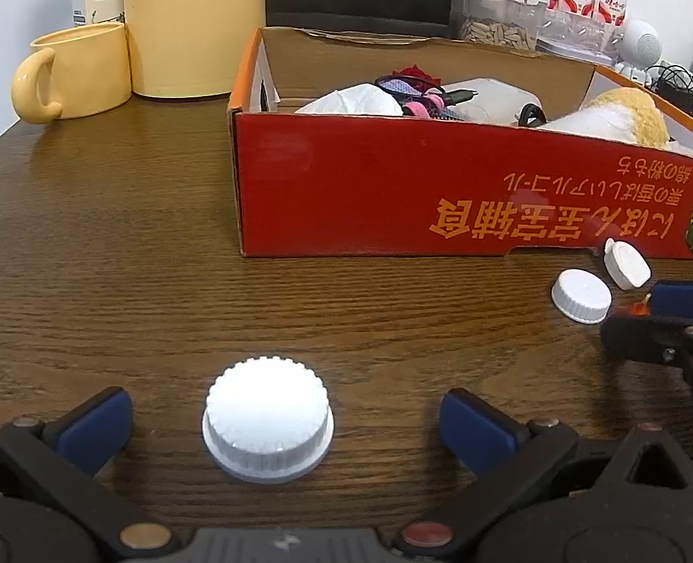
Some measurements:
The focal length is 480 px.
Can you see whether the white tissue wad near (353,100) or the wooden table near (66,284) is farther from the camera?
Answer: the white tissue wad
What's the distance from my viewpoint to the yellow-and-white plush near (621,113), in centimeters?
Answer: around 23.7 centimeters
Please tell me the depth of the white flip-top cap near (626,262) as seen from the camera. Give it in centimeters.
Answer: around 22.5 centimeters
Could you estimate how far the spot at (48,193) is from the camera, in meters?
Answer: around 0.264 meters
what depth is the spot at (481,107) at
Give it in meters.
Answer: around 0.316 meters
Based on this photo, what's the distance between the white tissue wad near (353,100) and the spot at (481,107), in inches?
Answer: around 4.4 inches
